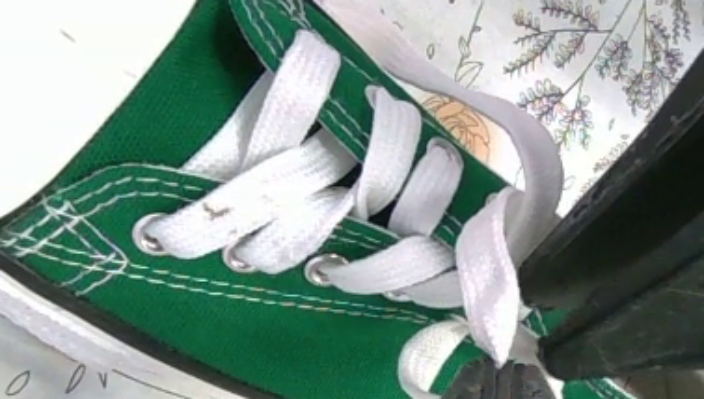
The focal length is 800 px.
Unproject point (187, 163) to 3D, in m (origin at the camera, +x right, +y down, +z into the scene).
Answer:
(-0.030, -0.006, 0.163)

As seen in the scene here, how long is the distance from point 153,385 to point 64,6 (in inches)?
3.22

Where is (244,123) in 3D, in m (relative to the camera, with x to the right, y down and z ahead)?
(-0.020, -0.014, 0.165)

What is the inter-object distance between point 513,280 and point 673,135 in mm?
38

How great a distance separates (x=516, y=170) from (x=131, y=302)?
0.425ft

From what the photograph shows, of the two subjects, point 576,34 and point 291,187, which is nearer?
point 291,187

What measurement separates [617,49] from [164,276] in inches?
7.23

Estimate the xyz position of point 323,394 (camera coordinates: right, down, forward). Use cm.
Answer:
(-0.6, 4.5, 18.9)

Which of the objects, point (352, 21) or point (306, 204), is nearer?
point (306, 204)

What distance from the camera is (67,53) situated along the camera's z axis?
0.152 m

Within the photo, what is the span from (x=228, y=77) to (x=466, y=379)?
7.7cm

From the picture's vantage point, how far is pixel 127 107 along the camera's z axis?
157 mm

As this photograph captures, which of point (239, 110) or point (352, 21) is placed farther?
point (352, 21)

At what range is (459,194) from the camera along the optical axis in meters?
0.170

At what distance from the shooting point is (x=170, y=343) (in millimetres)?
175

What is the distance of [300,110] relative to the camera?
0.159 m

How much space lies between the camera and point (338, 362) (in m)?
0.186

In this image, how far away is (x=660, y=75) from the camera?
0.946ft

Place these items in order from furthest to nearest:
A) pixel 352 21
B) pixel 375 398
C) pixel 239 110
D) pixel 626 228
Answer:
1. pixel 352 21
2. pixel 375 398
3. pixel 239 110
4. pixel 626 228

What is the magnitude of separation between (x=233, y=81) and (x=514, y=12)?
0.122 meters

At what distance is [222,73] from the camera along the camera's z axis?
0.164 meters

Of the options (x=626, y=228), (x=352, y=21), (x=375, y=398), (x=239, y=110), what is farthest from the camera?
(x=352, y=21)

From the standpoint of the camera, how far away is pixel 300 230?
16.0 cm
